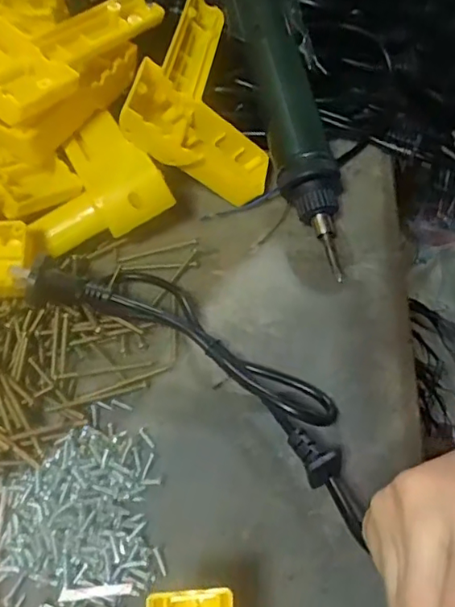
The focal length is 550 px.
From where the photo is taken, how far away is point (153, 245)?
1.317 feet

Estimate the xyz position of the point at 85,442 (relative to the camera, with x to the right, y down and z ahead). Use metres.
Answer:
(-0.077, 0.075, 0.310)

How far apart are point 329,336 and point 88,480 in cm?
15.7

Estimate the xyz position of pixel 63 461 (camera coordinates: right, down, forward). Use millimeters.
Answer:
(-86, 83, 298)

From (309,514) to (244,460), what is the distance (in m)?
0.043

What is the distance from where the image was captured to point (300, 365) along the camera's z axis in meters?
0.328

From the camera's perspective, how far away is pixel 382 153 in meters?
0.425

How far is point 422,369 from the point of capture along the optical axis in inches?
38.16

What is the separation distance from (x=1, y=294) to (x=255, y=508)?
20.2cm

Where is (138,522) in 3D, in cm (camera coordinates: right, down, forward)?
(-4.4, 10.9, 28.4)

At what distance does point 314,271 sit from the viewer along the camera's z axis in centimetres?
37.2

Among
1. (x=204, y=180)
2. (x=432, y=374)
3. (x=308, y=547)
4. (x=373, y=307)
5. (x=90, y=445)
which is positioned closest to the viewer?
(x=308, y=547)

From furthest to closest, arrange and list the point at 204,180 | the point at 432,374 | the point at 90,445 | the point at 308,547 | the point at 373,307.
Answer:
the point at 432,374 → the point at 204,180 → the point at 373,307 → the point at 90,445 → the point at 308,547

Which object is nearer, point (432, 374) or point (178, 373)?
point (178, 373)

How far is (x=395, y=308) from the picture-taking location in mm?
344

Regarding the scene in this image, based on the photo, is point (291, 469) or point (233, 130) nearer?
point (291, 469)

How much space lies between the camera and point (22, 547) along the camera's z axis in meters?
0.282

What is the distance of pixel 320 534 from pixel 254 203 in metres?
0.230

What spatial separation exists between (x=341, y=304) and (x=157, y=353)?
119mm

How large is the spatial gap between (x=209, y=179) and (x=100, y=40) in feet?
0.438

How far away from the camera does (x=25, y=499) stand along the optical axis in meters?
0.290

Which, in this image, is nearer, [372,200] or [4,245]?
[4,245]

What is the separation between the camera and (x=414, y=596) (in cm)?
14.7
